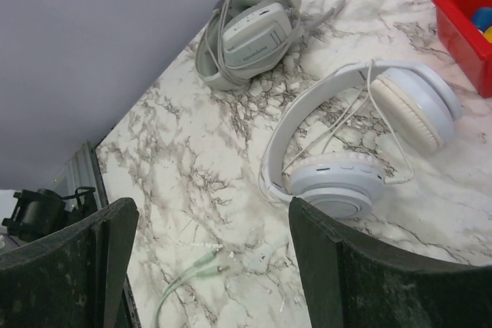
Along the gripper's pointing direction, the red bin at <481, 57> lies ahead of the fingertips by 0.14 meters.
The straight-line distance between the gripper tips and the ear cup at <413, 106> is 0.21 meters.
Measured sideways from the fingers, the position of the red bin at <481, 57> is 0.22 meters right.
